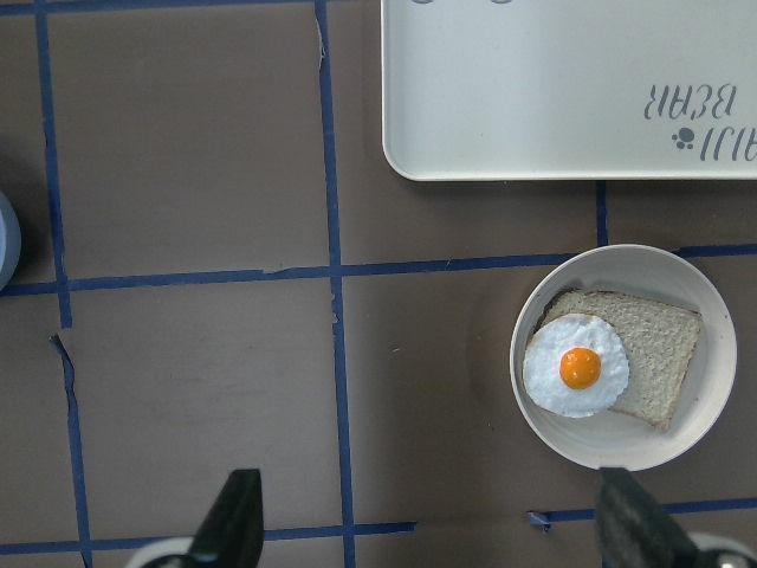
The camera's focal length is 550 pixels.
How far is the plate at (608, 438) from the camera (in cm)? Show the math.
Actual size ~ 19.9 cm
Edge pixels: (510, 350), (734, 363)
Size in the image = sqrt((734 - 510)**2 + (363 - 350)**2) = 224 px
Depth = focal length * actual size / size in the image = 550 * 19.9 / 224 = 48.9 cm
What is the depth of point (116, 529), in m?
0.502
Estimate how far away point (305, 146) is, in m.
0.483
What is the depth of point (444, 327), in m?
0.496
